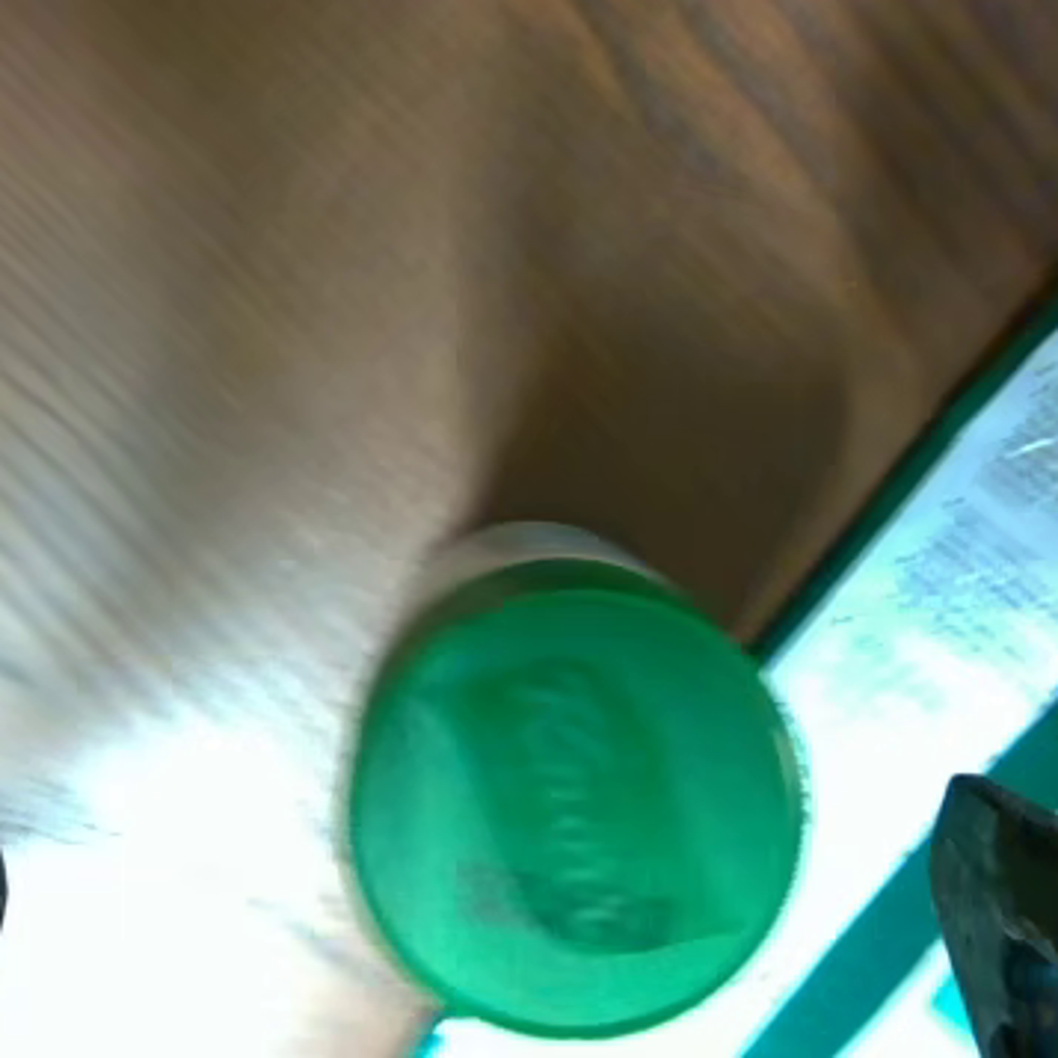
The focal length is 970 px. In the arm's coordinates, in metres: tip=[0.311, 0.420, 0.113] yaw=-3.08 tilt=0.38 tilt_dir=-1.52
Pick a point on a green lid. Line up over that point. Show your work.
Green lid: pixel (579, 801)
Going straight down, the gripper lands at: (446, 751)
Offset right in the image ≈ 0.020 m
Offset up in the image ≈ -0.006 m
Image right, in the arm's axes = (cos(yaw), sin(yaw)) = (cos(-3.08), sin(-3.08)) = (-0.998, -0.062)
Image up, in the arm's axes = (-sin(yaw), cos(yaw)) = (0.062, -0.998)
Move = offset right × image right + offset up × image up = 0.020 × (-0.998, -0.062) + (-0.006) × (0.062, -0.998) = (-0.020, 0.005) m
Target = tip + move = (0.311, 0.420) + (-0.020, 0.005) = (0.291, 0.425) m
Length of the move = √((-0.020)² + 0.005²) = 0.021 m
Lined up already (within 0.02 m)? 0.021 ≥ 0.02, so no
